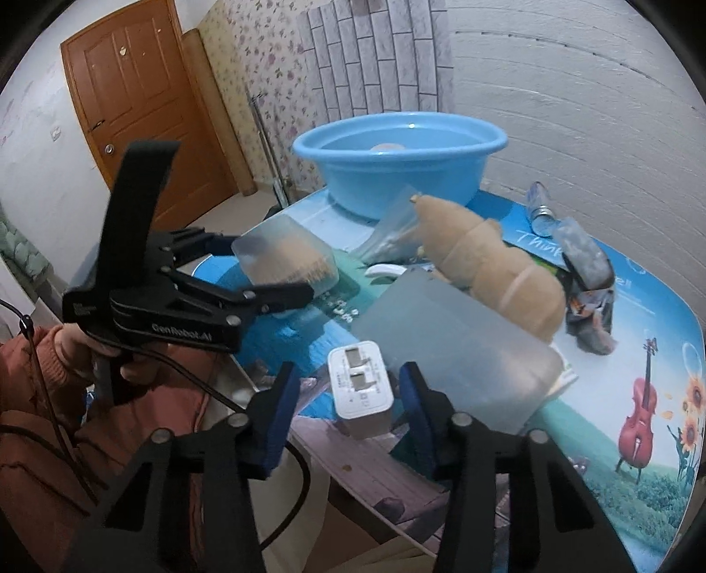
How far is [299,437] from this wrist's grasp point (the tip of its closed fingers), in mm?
60

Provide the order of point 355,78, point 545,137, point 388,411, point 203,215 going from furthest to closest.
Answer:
1. point 203,215
2. point 355,78
3. point 545,137
4. point 388,411

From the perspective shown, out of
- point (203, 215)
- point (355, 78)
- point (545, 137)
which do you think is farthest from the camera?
point (203, 215)

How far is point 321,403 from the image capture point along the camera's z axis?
0.527 feet

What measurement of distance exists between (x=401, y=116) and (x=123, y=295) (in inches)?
16.79

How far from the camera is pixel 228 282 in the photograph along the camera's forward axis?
267 millimetres

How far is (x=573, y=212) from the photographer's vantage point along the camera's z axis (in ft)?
1.751

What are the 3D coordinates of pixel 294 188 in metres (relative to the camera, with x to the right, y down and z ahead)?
(-0.335, -0.663, 1.528)

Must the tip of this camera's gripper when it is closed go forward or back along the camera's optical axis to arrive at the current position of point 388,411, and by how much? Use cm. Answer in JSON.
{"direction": "back", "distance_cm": 1.8}

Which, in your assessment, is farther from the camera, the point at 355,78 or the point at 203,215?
the point at 203,215

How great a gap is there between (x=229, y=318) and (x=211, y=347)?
0.017 metres

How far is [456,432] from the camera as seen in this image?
70mm

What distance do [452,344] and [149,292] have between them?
0.523ft

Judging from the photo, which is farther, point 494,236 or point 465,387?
point 494,236

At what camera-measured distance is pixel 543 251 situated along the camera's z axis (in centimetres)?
22.2

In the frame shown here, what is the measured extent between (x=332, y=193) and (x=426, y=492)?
299 mm

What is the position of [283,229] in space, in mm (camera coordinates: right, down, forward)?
(-54, -55, 211)

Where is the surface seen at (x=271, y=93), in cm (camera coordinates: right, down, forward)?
(-40.3, -104.7, 105.3)

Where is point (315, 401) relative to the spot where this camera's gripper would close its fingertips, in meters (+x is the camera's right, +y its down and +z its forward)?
(-0.023, 0.029, 0.033)

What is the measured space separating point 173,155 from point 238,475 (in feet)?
0.441

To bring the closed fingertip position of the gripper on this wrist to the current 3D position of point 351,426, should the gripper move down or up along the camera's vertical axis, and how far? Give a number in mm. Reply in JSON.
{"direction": "down", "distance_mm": 24}

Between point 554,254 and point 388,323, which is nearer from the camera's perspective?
point 388,323

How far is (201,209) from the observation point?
5.968 ft

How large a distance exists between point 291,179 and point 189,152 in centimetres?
90.3

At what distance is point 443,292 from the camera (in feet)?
0.477

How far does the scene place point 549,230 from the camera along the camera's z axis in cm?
22.7

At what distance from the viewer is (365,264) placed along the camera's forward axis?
0.804 feet
